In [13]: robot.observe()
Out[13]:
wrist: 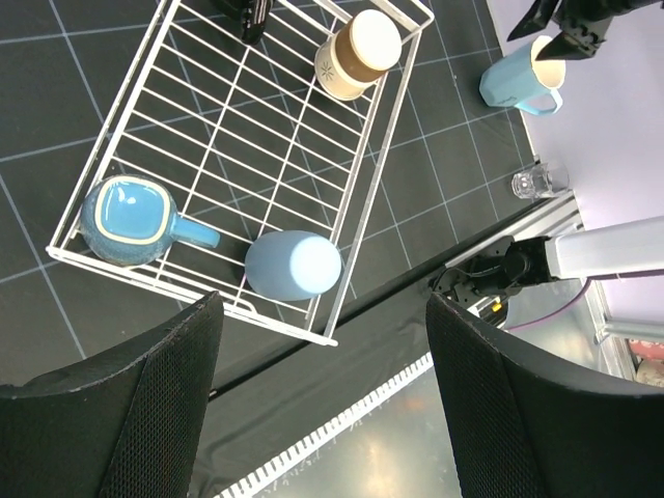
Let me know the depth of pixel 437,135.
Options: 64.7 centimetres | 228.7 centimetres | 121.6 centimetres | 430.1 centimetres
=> 64.7 centimetres
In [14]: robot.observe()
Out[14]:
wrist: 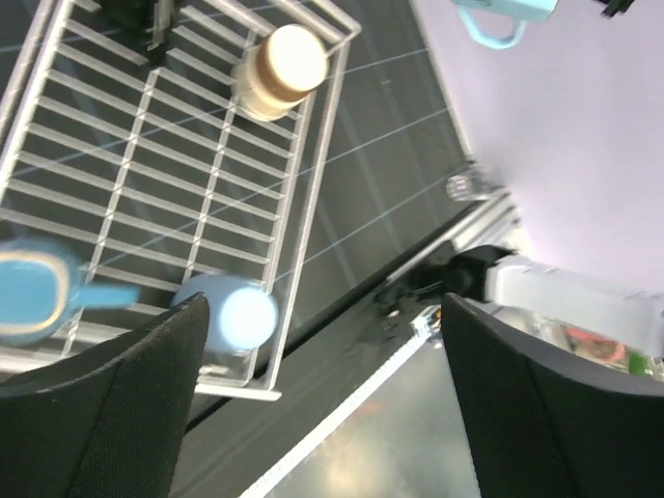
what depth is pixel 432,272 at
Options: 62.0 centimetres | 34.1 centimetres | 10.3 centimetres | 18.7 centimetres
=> 62.0 centimetres
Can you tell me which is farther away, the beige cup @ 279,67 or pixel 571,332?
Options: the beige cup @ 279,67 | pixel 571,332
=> pixel 571,332
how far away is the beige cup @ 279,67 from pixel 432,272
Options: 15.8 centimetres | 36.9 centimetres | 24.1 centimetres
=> 36.9 centimetres
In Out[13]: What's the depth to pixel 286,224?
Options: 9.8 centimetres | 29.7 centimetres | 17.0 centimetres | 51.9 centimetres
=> 51.9 centimetres
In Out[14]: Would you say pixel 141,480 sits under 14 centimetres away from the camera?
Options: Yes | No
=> Yes
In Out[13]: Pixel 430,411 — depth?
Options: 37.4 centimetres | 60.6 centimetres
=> 60.6 centimetres
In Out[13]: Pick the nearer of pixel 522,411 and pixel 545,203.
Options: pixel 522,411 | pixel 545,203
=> pixel 522,411
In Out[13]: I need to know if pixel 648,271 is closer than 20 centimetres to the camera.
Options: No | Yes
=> No
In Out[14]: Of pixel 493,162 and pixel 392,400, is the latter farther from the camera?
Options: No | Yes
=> No
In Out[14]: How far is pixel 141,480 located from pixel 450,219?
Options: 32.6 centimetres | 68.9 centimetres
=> 68.9 centimetres
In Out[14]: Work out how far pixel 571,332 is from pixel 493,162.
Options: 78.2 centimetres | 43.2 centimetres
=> 43.2 centimetres
